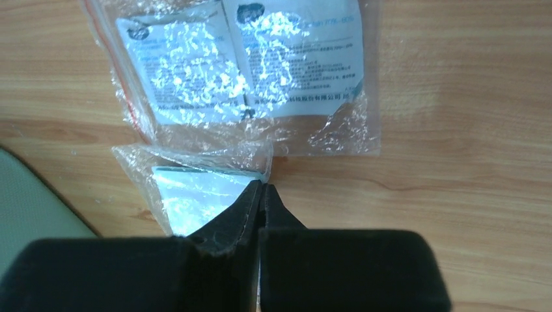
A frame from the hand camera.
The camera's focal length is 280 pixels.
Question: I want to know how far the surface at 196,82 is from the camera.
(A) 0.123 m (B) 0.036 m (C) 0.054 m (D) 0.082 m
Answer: A

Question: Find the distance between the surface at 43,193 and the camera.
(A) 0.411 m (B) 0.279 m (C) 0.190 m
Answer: C

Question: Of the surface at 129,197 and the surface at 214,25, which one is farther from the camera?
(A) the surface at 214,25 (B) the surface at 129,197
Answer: B

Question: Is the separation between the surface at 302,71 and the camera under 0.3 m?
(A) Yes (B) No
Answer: A

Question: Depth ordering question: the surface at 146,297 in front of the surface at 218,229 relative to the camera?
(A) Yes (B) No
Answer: A

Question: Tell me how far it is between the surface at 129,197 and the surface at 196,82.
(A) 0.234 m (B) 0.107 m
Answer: B

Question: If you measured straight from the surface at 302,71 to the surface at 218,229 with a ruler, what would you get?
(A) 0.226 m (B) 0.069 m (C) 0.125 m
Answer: B

